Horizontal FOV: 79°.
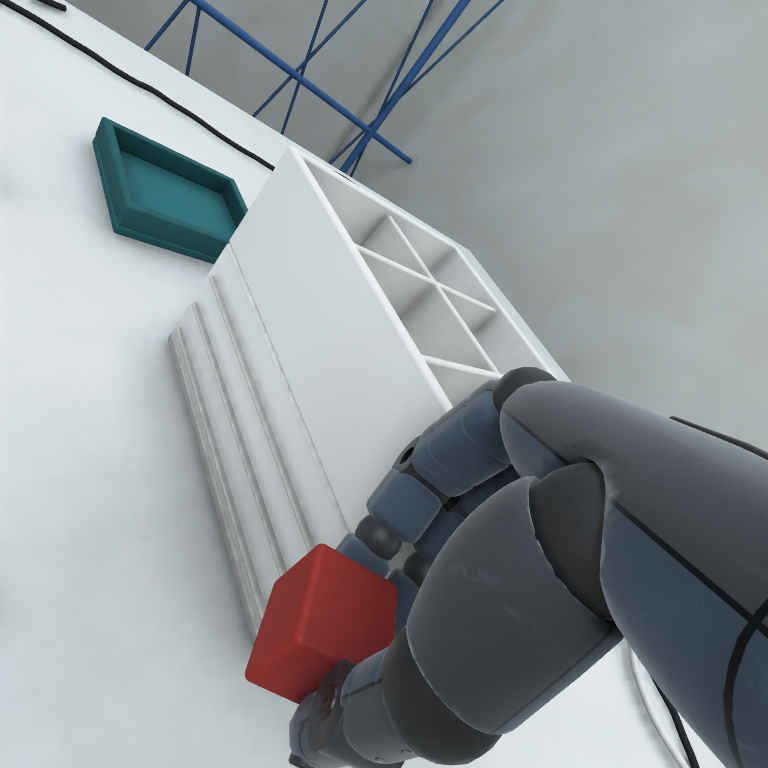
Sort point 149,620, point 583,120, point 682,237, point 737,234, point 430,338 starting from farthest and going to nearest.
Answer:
point 583,120, point 682,237, point 737,234, point 430,338, point 149,620

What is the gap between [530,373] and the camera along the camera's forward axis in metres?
0.114

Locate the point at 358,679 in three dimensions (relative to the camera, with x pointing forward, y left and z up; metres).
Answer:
(0.093, 0.005, -0.059)

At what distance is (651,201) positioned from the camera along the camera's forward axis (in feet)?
4.078

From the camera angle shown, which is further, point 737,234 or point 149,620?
point 737,234

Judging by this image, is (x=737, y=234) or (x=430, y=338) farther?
(x=737, y=234)

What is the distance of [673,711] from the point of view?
0.445 meters

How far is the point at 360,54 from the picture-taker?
1838mm

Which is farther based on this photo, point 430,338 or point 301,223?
point 430,338

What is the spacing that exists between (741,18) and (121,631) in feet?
5.625

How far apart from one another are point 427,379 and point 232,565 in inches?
6.13

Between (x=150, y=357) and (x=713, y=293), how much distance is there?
4.217 ft

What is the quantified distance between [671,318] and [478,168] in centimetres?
82.8

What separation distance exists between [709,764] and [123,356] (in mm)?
620

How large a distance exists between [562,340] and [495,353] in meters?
1.121

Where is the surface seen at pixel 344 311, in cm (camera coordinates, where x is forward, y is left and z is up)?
(20.9, 1.8, 3.3)

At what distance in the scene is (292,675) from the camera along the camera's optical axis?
110mm

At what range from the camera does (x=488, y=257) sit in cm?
155.1

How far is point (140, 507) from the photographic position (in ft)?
0.779

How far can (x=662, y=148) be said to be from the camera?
123.8 cm

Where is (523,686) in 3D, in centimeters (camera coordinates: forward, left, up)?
(6.8, -2.0, -4.4)

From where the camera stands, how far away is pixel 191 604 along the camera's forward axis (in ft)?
0.735

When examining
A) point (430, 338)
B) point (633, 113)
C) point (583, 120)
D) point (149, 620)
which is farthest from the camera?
point (583, 120)
